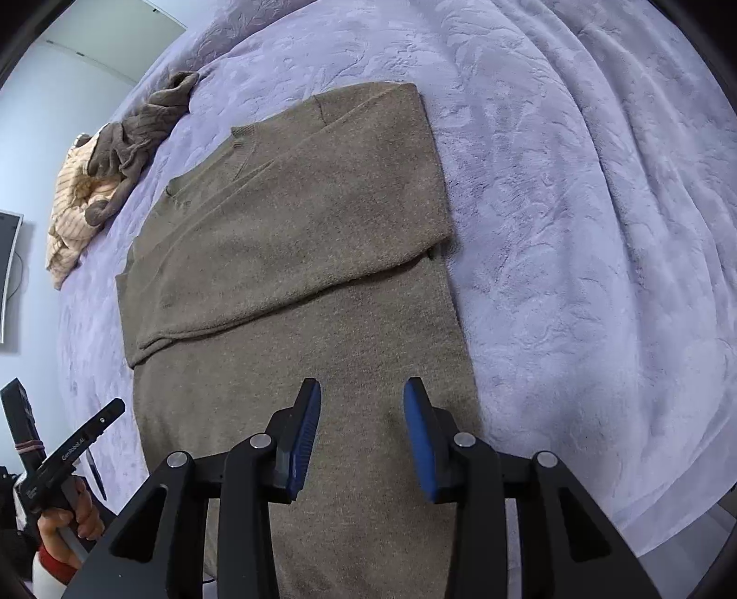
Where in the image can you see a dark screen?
(2, 273)

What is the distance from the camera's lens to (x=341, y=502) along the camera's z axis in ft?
0.549

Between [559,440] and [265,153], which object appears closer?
[559,440]

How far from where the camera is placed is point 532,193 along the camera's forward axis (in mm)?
164

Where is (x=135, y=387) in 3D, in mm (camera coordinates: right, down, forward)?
(-320, 116, 283)

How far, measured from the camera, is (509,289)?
6.61 inches

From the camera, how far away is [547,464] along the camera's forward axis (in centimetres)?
6.0

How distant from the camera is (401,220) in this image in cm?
19.4

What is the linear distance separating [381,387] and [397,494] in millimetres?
76

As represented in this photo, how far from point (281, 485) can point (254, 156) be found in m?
0.297

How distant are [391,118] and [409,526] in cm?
30.8

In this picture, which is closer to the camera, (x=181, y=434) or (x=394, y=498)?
(x=394, y=498)

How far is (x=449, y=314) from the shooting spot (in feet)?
0.565

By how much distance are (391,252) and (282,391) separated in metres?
0.132

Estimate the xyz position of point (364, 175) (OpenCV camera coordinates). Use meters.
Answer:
(-0.003, -0.096, 0.208)

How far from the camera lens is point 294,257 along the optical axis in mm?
220

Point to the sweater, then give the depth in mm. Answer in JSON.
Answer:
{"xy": [298, 276], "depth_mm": 215}

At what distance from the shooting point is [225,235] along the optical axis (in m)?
0.252

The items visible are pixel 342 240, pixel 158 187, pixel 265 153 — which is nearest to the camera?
pixel 342 240
